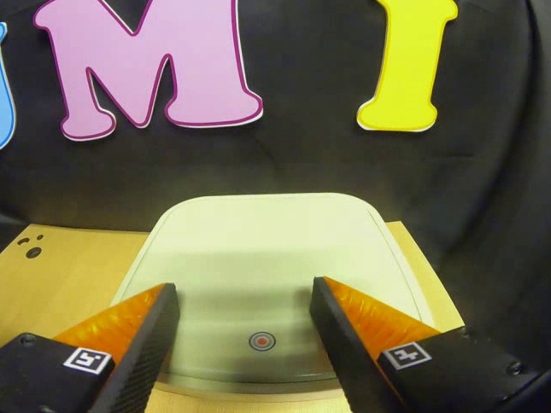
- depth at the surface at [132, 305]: 117 millimetres
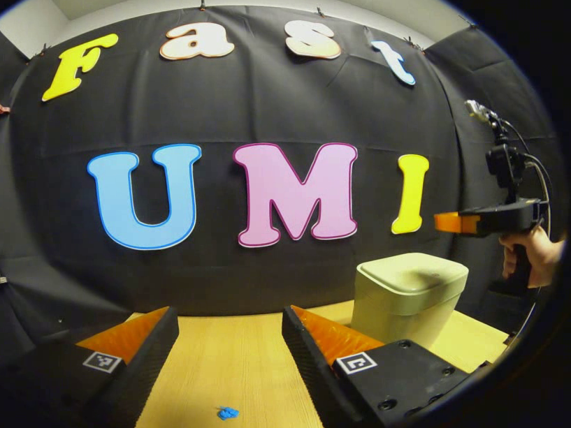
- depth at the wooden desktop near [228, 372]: 399 millimetres
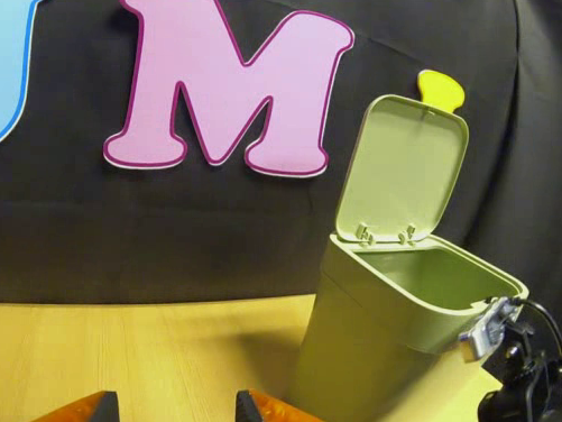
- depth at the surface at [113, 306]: 588 millimetres
